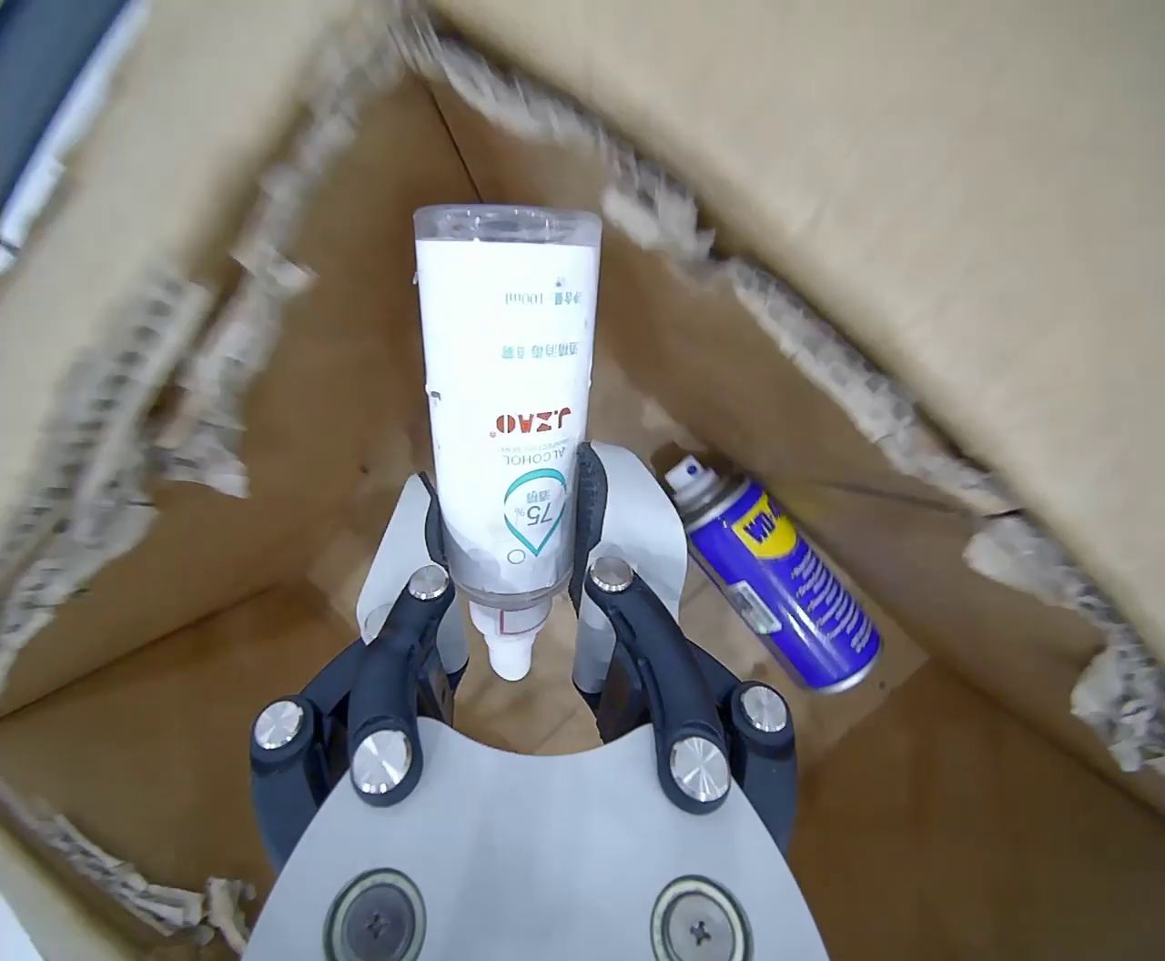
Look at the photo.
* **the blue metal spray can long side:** 0.123 m
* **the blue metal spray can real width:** 0.044 m
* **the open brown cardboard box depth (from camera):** 0.063 m
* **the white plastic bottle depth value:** 0.090 m
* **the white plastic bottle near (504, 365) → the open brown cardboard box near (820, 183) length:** 0.063 m
